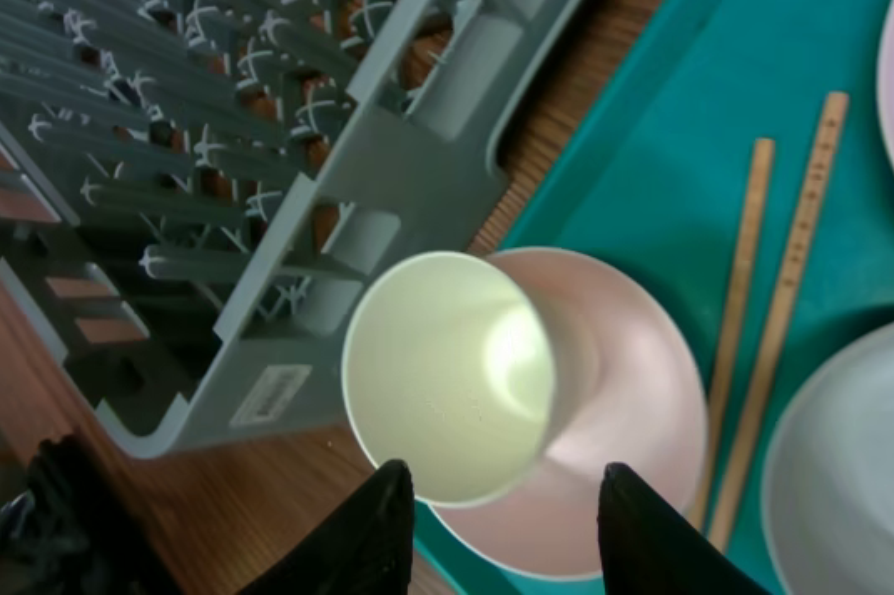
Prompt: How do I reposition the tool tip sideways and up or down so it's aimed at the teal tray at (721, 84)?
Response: right 8.6 cm, then up 5.7 cm

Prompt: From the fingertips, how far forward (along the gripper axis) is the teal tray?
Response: 15.9 cm

